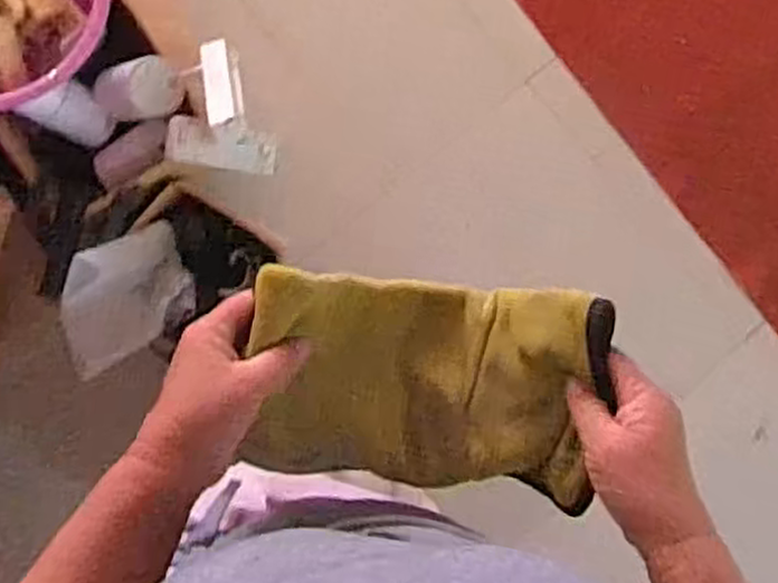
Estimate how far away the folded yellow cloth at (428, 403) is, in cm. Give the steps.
Edge pixels: (244, 349), (617, 406)
True size ≈ 24.2 cm
Apparent size = √((617 - 244)² + (406 - 349)²) = 377 px
Focal length ≈ 840 px
Distance = focal length · true size / apparent size = 840 · 24.2 / 377 = 53.9 cm
